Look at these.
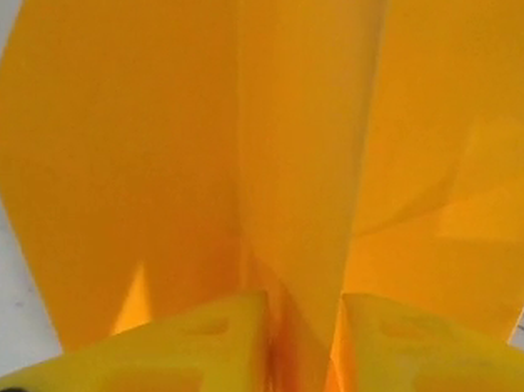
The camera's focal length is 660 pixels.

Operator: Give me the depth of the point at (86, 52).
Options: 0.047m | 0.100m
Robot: 0.100m
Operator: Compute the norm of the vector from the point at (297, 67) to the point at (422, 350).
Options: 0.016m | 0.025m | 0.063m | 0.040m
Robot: 0.040m
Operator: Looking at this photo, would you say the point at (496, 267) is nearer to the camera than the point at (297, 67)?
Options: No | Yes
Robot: No
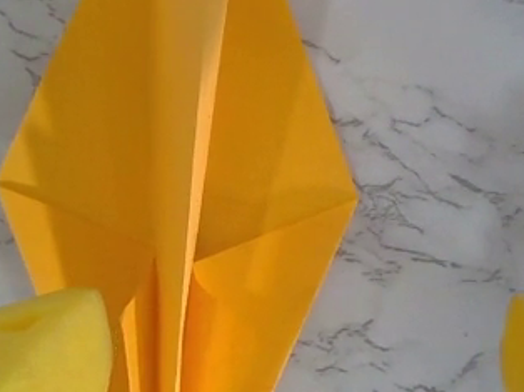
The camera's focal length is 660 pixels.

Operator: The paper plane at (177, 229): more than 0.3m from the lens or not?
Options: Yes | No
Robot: No
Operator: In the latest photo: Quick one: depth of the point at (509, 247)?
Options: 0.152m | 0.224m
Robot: 0.224m
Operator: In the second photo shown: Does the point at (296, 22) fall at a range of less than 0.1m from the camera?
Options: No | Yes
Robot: No
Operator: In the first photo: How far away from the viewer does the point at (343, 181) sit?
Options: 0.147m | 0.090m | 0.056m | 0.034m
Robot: 0.090m
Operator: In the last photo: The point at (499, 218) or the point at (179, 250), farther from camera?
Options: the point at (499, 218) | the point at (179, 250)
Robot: the point at (499, 218)
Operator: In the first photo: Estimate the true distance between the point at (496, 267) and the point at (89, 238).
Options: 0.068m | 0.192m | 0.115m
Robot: 0.068m
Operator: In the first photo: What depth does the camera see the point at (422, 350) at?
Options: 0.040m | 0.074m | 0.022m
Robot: 0.074m
